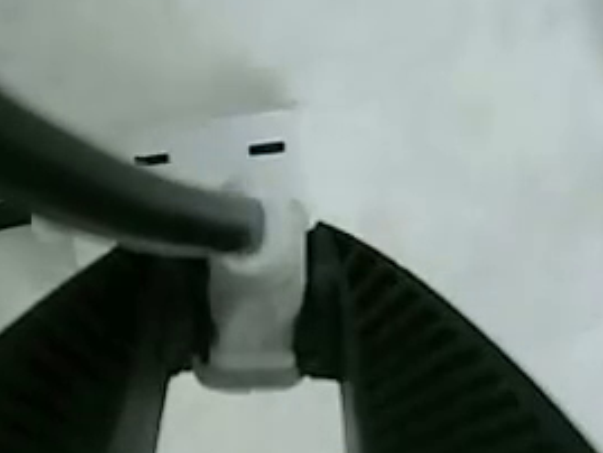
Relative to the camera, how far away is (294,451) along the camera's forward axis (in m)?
0.206

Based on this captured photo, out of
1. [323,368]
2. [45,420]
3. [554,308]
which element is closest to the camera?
[45,420]

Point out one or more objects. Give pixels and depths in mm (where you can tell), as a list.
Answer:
- white two-prong plug (249, 310): 125 mm
- small white outlet socket (211, 144)

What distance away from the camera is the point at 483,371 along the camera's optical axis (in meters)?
0.107

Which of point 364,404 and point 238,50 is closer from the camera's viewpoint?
point 364,404

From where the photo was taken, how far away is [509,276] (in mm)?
211

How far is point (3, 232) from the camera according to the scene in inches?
8.24

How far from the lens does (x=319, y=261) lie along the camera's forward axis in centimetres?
12.9

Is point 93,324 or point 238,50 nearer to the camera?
point 93,324

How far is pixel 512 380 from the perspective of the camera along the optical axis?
4.13 inches

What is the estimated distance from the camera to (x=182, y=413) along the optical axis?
0.206m

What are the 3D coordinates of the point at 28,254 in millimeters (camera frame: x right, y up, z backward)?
(-56, -6, -209)

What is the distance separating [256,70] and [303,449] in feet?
0.253

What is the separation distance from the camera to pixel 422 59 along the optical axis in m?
0.214

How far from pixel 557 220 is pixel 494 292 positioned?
2.0 centimetres

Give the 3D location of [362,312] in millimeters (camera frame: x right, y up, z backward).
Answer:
(7, -10, -118)

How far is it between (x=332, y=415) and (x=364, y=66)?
0.235ft
